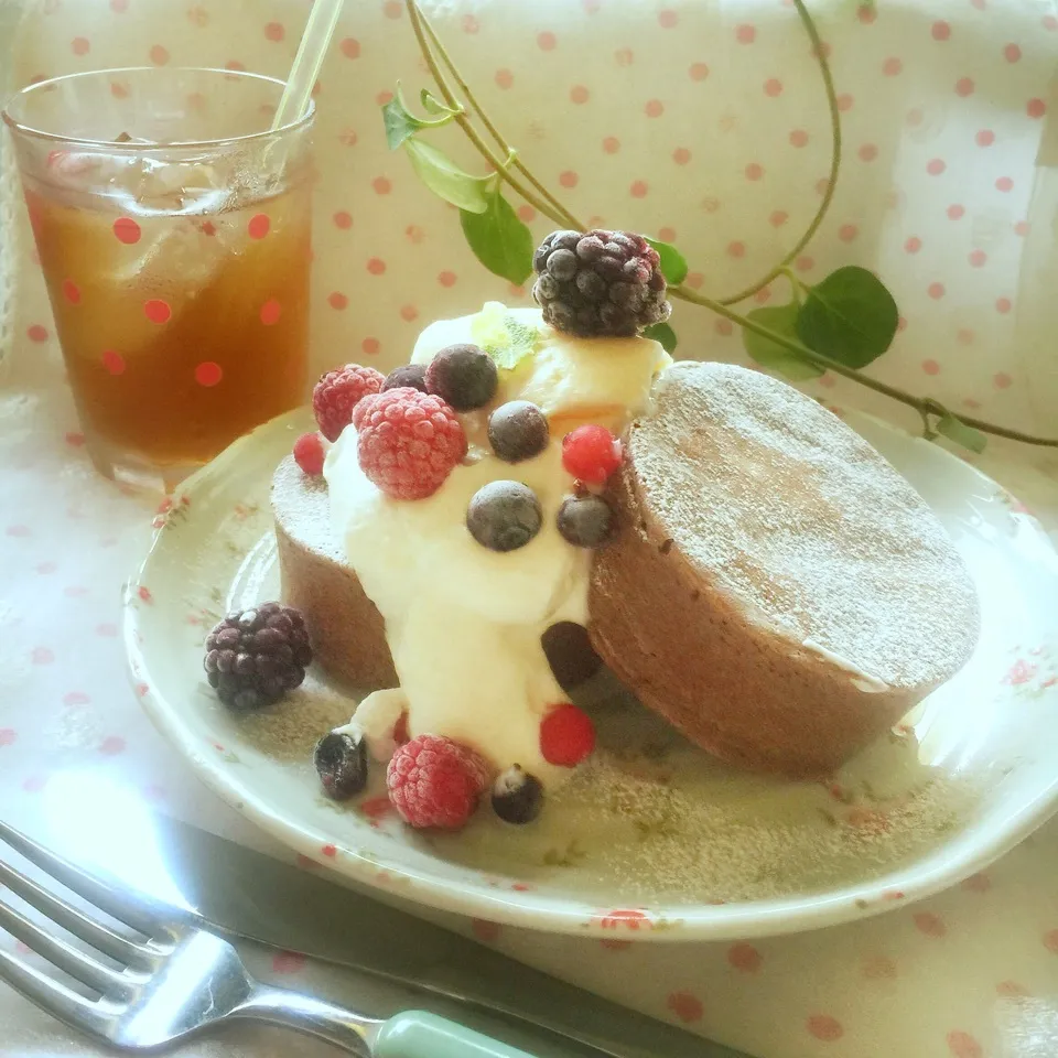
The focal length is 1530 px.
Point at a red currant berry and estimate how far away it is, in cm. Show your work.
Location: (591, 454)
Edge pixels: (564, 436), (615, 470)
Span in pixels = sqrt((615 - 564)**2 + (470 - 436)**2) = 61 px
Real span ~ 1.1 cm
Distance = focal length * real span / span in pixels = 1530 * 1.1 / 61 = 27.6 cm
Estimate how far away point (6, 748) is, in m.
0.276
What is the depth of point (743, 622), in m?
0.259
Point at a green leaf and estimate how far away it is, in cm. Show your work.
Location: (849, 317)
Edge pixels: (798, 335), (893, 300)
Span in pixels = sqrt((893 - 798)**2 + (335 - 300)**2) = 101 px
Real span ~ 2.5 cm
Distance = focal length * real span / span in pixels = 1530 * 2.5 / 101 = 37.9 cm
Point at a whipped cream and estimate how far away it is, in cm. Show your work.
Location: (466, 580)
Edge pixels: (433, 732), (539, 315)
Span in pixels = sqrt((539 - 433)**2 + (732 - 315)**2) = 430 px
Real span ~ 7.7 cm
Distance = focal length * real span / span in pixels = 1530 * 7.7 / 430 = 27.4 cm
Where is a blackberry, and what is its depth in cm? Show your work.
Location: (600, 283)
Edge pixels: (533, 269), (671, 306)
Span in pixels = sqrt((671 - 533)**2 + (306 - 269)**2) = 143 px
Real span ~ 2.7 cm
Distance = focal length * real span / span in pixels = 1530 * 2.7 / 143 = 28.9 cm
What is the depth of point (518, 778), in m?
0.261
